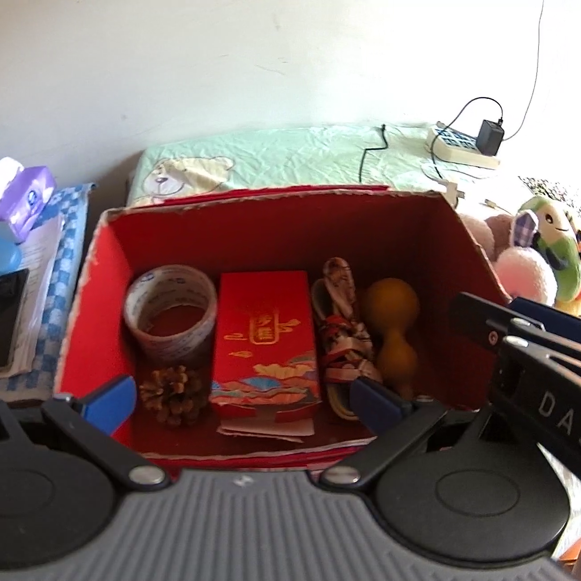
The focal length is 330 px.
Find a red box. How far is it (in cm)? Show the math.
Pixel: (263, 358)
Opposite edges: (215, 348), (314, 345)
Size in the image = √((314 − 215)² + (348 − 345)²) = 99 px
Actual size ≈ 7.8 cm
Distance = focal length × actual size ÷ size in the image = 330 × 7.8 ÷ 99 = 26.0 cm
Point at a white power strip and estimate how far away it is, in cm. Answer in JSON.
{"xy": [457, 148], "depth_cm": 49.1}
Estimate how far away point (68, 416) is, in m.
0.079
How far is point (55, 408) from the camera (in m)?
0.081
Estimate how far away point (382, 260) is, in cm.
30.4
